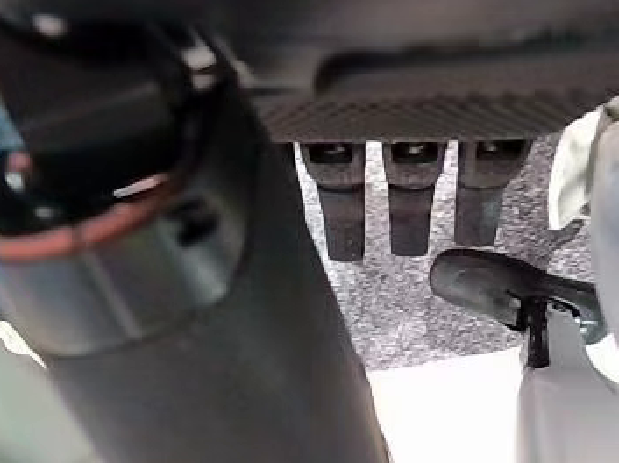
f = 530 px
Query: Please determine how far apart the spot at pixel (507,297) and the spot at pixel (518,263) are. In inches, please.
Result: 1.6 inches.
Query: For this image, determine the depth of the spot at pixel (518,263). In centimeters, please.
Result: 55.6 centimeters.
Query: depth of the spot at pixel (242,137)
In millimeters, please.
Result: 64 millimeters.
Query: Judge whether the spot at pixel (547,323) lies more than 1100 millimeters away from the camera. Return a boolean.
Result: False
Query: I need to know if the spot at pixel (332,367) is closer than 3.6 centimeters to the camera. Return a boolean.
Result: False
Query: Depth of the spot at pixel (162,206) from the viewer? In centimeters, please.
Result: 6.0 centimeters.
